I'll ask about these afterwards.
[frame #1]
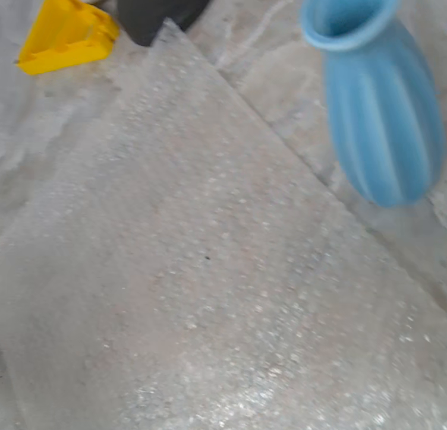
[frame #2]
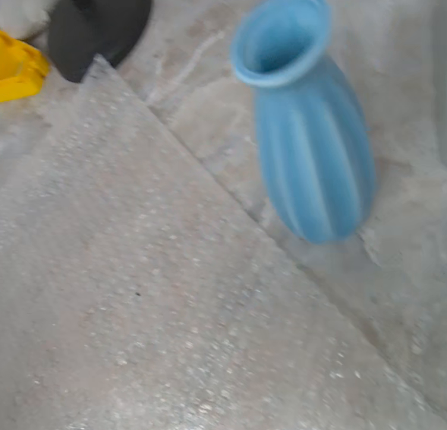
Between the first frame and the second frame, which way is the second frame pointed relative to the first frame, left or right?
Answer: Right
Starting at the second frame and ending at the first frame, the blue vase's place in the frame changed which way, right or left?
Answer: Right
